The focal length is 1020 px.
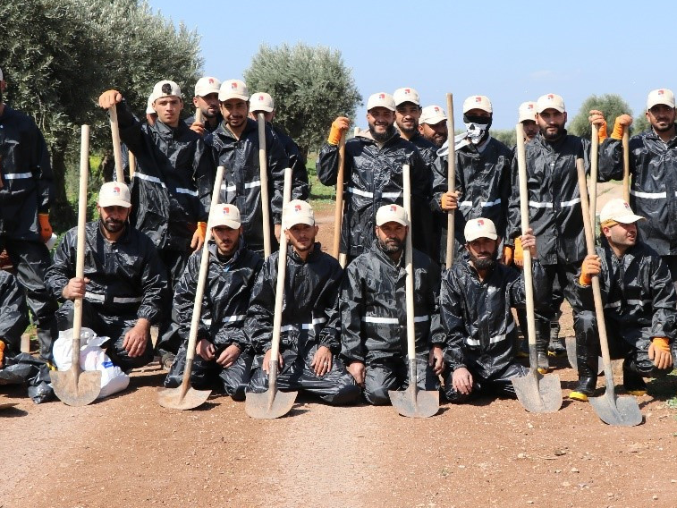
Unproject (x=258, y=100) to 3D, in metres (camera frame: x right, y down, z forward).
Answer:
(-0.70, -1.33, 8.87)

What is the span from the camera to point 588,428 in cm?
663

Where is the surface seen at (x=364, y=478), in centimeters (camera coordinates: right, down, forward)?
(14, 125, 570)

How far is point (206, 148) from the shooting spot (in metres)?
8.88

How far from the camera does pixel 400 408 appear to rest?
709 cm

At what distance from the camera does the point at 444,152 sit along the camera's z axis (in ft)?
30.3

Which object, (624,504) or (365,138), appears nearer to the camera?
(624,504)

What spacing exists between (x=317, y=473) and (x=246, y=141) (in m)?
3.83

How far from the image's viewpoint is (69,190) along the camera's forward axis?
2605 centimetres

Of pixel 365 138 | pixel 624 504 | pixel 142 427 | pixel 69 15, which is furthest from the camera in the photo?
pixel 69 15

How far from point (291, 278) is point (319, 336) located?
1.60 ft

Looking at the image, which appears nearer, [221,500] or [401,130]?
[221,500]

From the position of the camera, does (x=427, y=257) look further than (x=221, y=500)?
Yes

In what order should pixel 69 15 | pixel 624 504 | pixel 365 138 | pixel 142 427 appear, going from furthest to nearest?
pixel 69 15 → pixel 365 138 → pixel 142 427 → pixel 624 504

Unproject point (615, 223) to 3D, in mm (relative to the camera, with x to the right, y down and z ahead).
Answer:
(2010, -224, 7417)

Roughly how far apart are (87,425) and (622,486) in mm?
3484

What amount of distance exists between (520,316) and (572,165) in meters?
1.33

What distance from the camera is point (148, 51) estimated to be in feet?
74.3

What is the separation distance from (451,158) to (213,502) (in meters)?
4.26

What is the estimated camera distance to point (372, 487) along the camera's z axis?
5551mm

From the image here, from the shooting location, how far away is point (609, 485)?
215 inches

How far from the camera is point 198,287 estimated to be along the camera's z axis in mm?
7596

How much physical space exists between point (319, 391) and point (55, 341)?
2254mm
